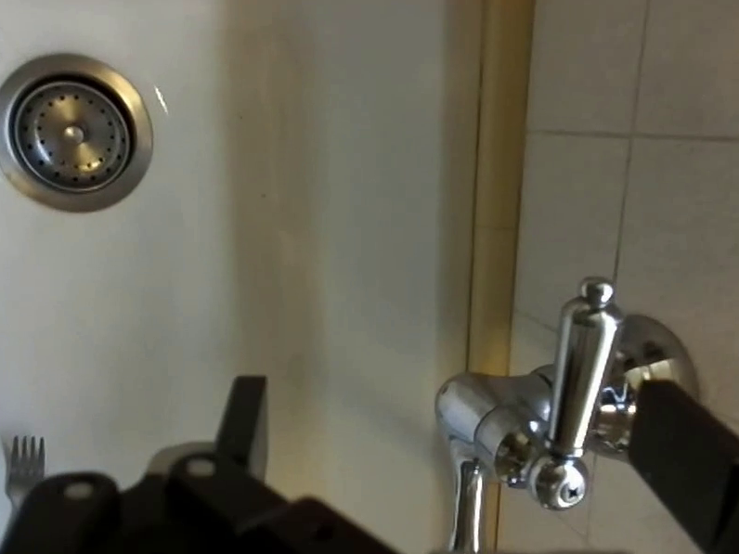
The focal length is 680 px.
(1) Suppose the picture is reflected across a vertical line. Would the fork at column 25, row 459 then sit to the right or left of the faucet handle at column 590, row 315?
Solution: right
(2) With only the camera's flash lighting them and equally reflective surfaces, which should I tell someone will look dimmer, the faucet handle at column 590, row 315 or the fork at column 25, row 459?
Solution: the fork
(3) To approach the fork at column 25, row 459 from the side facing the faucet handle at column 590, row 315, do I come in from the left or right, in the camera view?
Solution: right
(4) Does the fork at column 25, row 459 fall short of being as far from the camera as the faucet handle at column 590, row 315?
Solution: no
